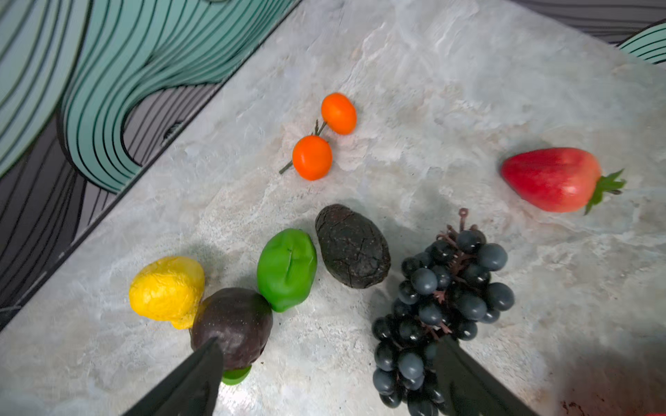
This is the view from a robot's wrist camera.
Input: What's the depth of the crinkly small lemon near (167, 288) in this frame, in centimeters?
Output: 18.3 cm.
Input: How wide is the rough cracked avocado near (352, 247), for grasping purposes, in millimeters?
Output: 55 mm.
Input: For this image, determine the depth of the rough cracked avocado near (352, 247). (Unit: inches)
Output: 7.3 in.
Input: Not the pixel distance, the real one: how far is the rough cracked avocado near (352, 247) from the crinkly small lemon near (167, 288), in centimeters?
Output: 14.9 cm.
